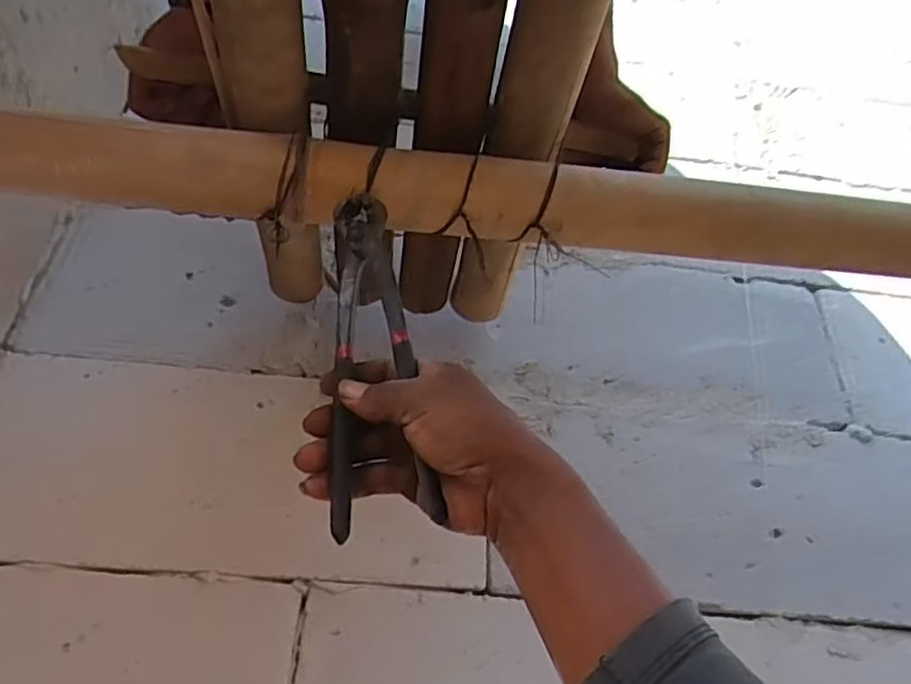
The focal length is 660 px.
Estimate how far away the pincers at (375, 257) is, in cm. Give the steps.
Opposite edges: (371, 195), (436, 524)
True size ~ 20.9 cm
Size in the image = sqrt((436 - 371)**2 + (524 - 195)**2) = 335 px
Depth = focal length * true size / size in the image = 660 * 20.9 / 335 = 41.2 cm
